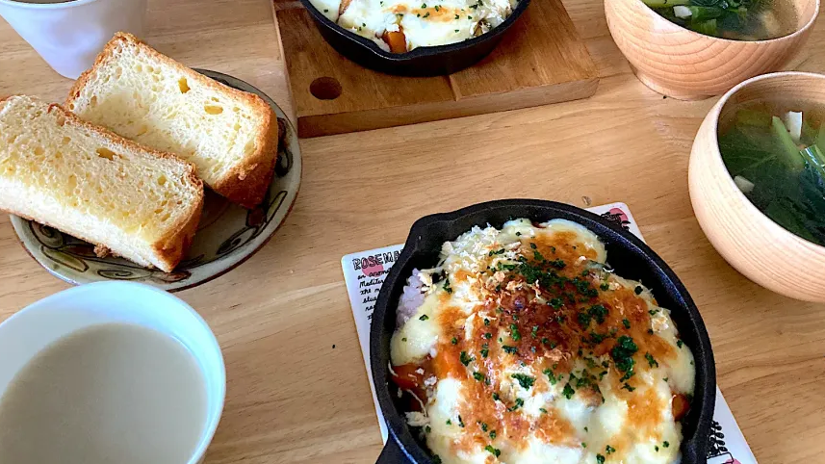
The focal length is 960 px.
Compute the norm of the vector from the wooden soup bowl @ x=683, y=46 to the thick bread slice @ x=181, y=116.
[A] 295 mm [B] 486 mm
[A]
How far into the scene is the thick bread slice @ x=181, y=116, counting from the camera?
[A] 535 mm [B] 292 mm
[A]
